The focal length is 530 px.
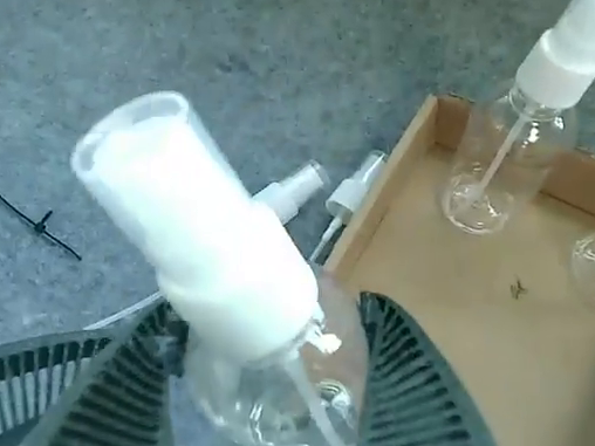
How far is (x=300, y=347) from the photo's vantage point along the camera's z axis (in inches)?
3.82

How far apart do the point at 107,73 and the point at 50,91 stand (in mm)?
38

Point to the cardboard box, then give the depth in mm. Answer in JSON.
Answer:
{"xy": [458, 315], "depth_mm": 266}

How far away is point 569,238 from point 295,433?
8.74 inches

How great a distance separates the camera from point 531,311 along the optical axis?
0.263m

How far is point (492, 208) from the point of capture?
25.3 cm

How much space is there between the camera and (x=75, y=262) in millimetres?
297

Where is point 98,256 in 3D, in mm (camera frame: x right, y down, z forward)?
(-111, 19, 297)

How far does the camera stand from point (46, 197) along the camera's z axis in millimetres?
315

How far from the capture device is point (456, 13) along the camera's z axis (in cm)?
33.4

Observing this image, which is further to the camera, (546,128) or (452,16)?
(452,16)

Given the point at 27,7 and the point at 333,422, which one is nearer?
the point at 333,422

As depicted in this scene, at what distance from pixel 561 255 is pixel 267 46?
0.213m

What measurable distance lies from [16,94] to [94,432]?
1.071 ft

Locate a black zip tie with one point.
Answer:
(25, 215)

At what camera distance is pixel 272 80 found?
329mm

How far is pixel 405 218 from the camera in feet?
0.938

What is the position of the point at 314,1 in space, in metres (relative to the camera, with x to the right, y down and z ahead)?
(0.011, -0.147, 0.349)

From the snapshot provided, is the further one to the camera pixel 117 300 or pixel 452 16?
pixel 452 16
